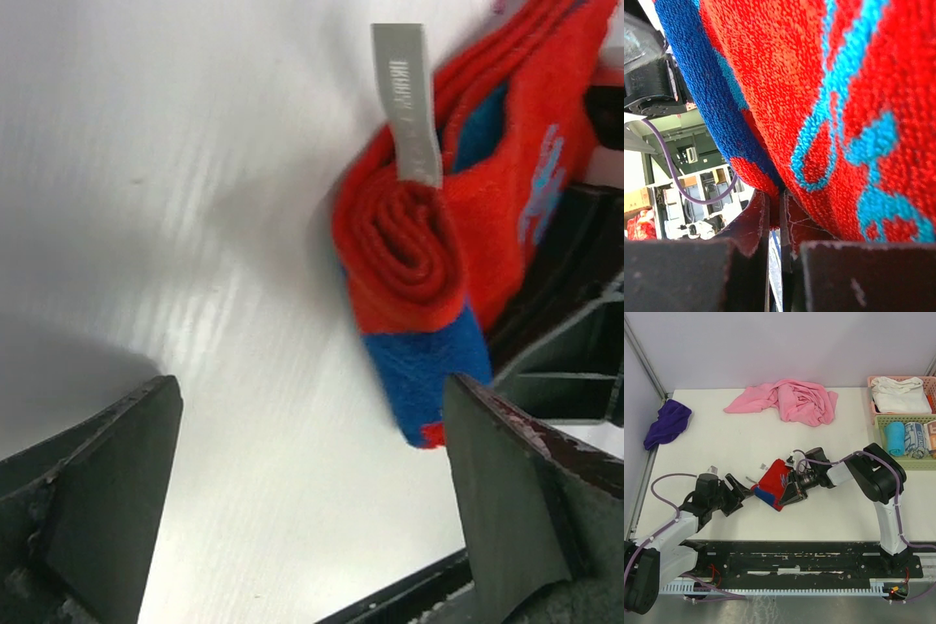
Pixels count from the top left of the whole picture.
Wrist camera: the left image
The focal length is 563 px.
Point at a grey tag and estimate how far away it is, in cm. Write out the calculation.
Location: (407, 104)
Edges: (384, 108), (432, 102)
Size in pixels = √((432 − 384)² + (108 − 102)²) = 48 px
Physical size ≈ 1.3 cm
Depth = focal length × physical size ÷ size in pixels = 563 × 1.3 ÷ 48 = 15.2 cm
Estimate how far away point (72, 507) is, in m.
0.082
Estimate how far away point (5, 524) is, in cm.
6.5
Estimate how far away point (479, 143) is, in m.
0.193
